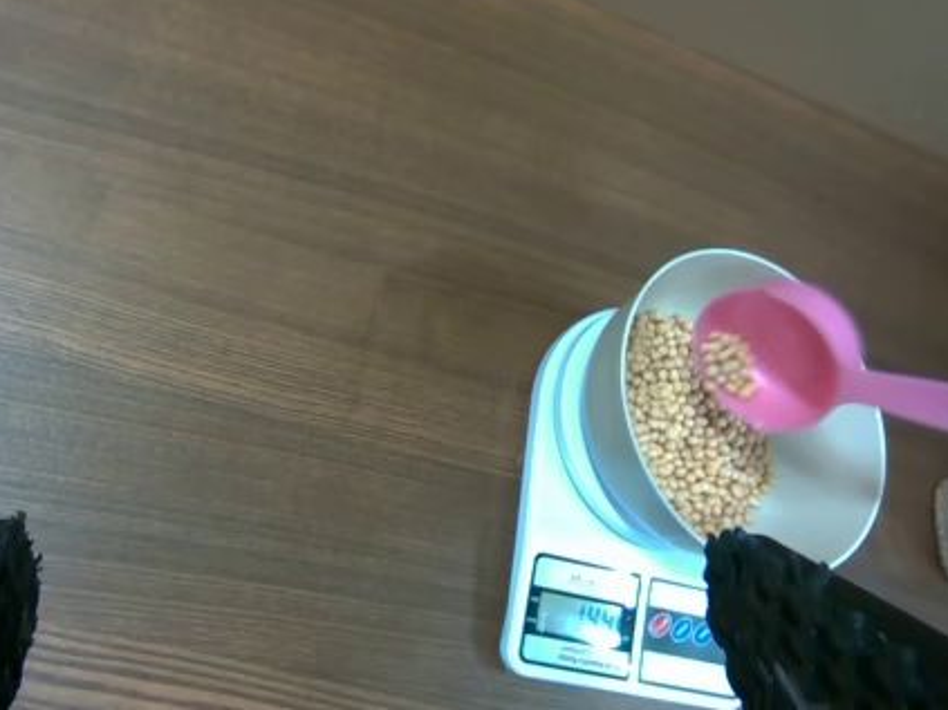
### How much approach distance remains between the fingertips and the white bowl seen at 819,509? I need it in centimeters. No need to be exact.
23 cm

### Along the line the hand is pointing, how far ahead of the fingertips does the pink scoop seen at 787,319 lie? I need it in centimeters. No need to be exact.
24 cm

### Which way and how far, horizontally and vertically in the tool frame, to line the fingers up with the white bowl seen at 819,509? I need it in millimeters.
230 mm right, then 194 mm down

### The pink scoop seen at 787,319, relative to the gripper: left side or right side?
Right

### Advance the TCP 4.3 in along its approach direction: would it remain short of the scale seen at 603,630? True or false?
True

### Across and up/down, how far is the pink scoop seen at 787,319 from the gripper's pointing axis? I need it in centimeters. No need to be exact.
19 cm right, then 9 cm down

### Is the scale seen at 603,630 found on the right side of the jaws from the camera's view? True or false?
True

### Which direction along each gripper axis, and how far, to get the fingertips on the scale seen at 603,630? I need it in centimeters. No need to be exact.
11 cm right, then 25 cm down, then 20 cm forward

